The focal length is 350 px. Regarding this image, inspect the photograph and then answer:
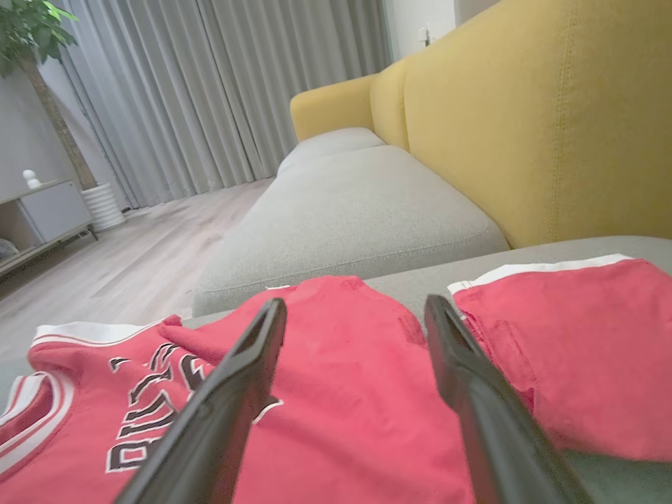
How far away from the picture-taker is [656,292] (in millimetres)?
217

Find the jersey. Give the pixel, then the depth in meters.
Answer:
[336, 392], 0.226 meters

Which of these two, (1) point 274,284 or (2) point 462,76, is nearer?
(1) point 274,284

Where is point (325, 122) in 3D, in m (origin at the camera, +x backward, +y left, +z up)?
(-2.673, 0.079, 0.967)

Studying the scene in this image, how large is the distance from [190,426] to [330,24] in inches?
146.14

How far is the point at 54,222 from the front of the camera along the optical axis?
2.40 metres

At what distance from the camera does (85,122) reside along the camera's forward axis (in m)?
3.42

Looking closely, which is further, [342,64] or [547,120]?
[342,64]

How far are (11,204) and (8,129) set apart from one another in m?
0.82

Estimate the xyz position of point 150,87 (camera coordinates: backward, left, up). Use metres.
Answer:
(-3.355, 1.721, 1.517)

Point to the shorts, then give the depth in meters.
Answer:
(616, 357), 0.174 meters

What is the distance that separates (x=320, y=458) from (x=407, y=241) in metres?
0.41

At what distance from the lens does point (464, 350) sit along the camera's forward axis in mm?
85

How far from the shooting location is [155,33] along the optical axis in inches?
125.76

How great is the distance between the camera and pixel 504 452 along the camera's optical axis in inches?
2.46

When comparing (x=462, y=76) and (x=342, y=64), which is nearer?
(x=462, y=76)

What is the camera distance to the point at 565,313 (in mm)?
210

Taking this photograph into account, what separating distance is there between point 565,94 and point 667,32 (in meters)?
0.12

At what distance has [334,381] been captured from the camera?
23.4cm
